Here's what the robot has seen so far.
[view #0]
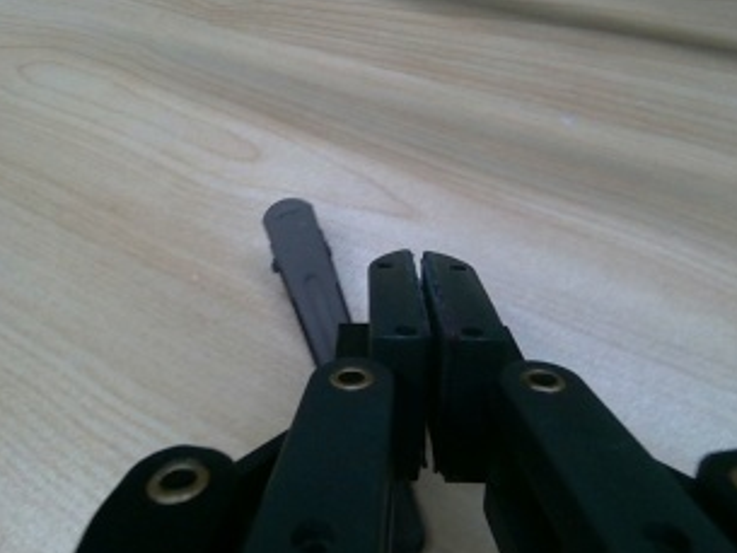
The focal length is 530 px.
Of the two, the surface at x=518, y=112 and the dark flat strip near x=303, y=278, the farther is the surface at x=518, y=112.
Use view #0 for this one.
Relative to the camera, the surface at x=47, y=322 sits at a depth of 5 inches.
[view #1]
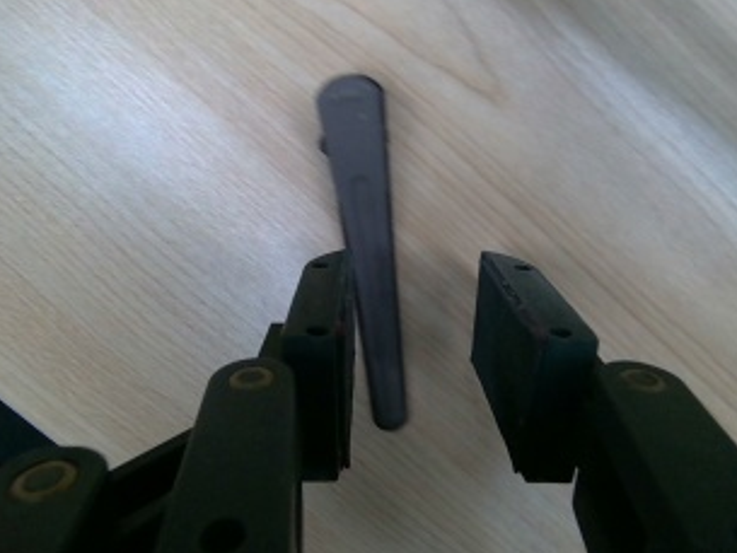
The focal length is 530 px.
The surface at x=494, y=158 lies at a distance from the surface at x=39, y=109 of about 4 inches.
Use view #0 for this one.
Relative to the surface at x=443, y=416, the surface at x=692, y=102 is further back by 3 inches.
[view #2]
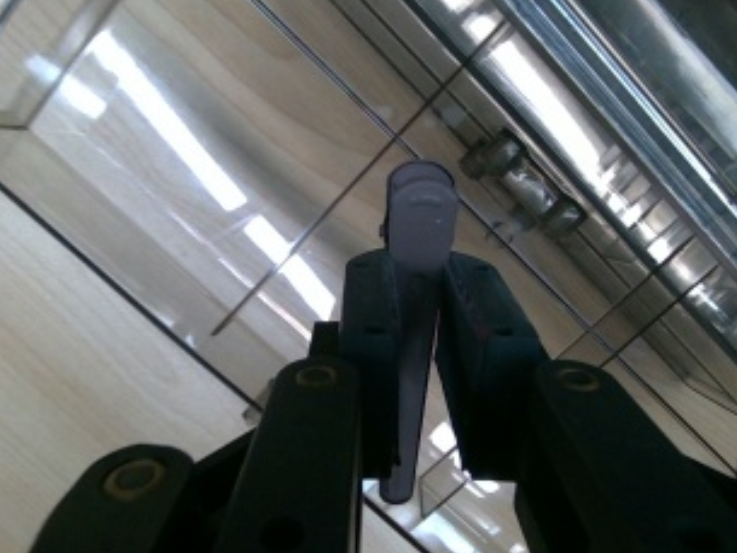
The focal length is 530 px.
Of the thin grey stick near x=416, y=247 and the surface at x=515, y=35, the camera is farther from the surface at x=515, y=35.
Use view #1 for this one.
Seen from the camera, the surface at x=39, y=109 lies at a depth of 5 inches.
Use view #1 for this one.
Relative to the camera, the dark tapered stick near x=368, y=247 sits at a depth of 4 inches.
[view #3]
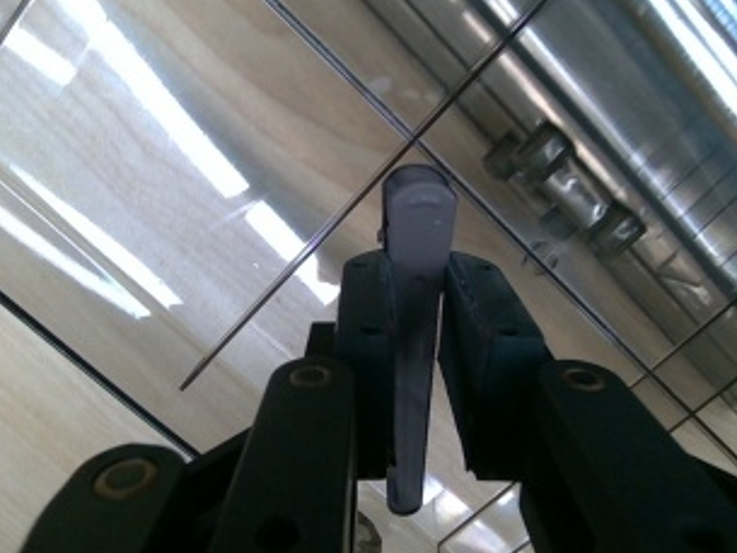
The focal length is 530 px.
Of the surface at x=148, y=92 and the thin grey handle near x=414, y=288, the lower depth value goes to the thin grey handle near x=414, y=288.
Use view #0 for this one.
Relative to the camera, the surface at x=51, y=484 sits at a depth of 4 inches.
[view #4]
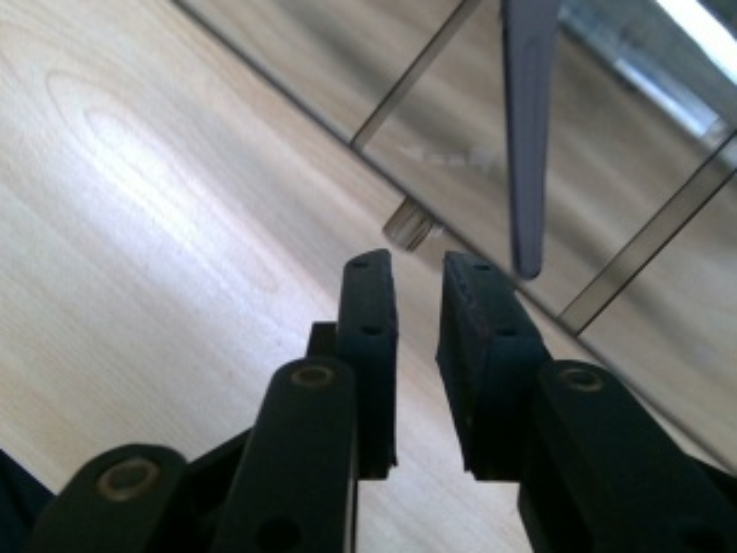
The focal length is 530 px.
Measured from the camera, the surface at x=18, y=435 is 9 inches away.
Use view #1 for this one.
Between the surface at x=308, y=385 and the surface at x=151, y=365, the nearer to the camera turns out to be the surface at x=308, y=385.
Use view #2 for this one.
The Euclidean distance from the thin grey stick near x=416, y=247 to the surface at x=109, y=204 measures 6 inches.
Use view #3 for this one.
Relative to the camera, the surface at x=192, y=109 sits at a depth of 7 inches.
